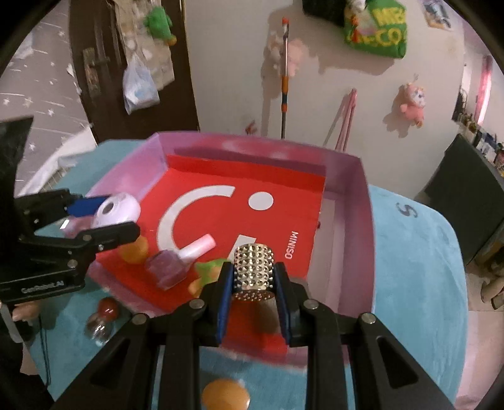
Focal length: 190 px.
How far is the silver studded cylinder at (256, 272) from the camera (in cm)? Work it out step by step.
Physical size ≈ 2.2 cm
Opposite edges: (234, 272), (273, 272)
Size in the image = 273 - 234 = 39 px
Distance from the camera = focal length · physical size / size in the image = 190 · 2.2 / 39 = 10.7 cm
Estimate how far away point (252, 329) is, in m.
0.149
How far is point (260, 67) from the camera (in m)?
0.878
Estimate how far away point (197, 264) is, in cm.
16.1
